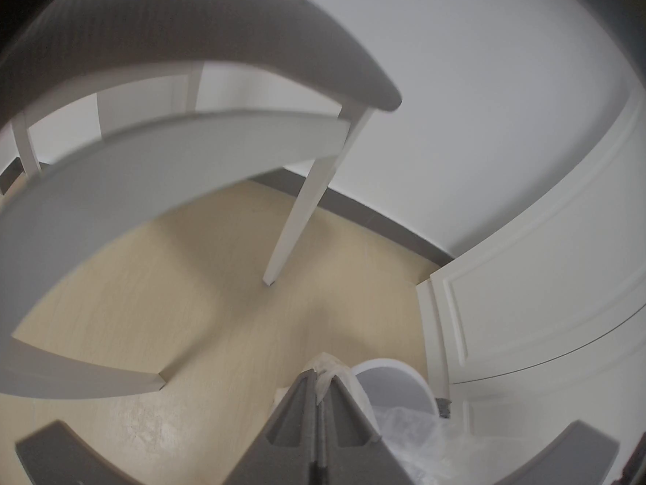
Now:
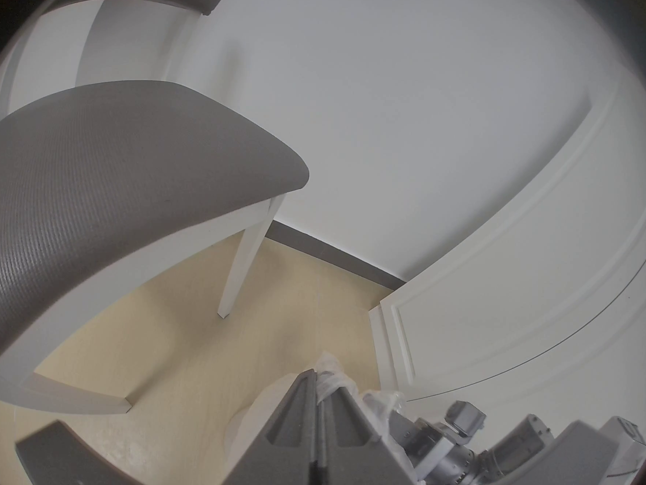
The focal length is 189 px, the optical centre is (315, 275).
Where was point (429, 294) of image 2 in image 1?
[487, 269]
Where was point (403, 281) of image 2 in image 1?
[450, 257]
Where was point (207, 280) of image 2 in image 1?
[250, 245]
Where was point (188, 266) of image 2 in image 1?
[229, 231]
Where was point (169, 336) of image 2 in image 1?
[210, 305]
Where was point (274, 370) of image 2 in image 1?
[323, 343]
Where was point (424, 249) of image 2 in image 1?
[476, 222]
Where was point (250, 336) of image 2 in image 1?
[298, 305]
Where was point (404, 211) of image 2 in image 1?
[459, 178]
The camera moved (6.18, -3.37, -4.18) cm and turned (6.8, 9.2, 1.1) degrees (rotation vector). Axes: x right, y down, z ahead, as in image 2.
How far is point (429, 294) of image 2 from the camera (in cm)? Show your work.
Same point in image 1: (487, 269)
Lens distortion: too large to triangulate
Estimated depth: about 56.7 cm
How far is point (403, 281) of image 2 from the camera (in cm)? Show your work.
Same point in image 1: (450, 257)
Lens distortion: too large to triangulate
Estimated depth: about 98.5 cm
